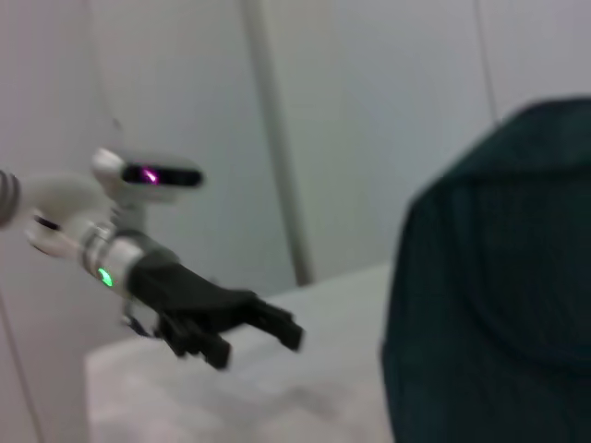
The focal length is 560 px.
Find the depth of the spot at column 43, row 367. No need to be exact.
141 centimetres
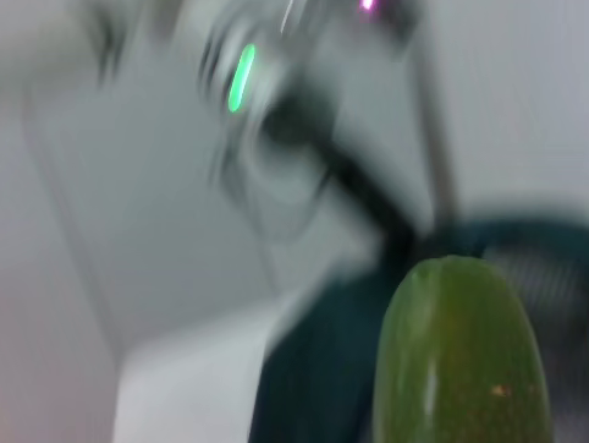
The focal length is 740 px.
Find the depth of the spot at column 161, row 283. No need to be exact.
133 centimetres
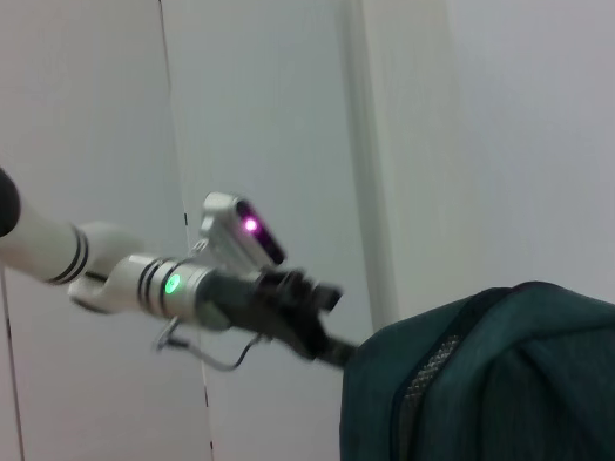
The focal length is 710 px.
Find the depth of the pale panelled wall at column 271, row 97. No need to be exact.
146 centimetres
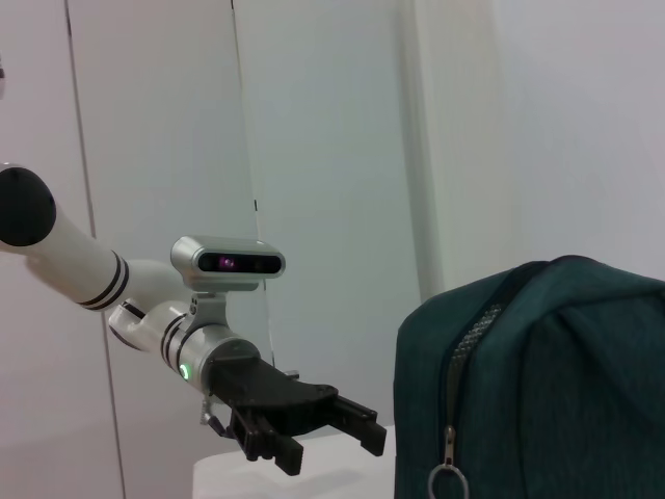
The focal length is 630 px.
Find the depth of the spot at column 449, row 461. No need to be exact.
39 centimetres
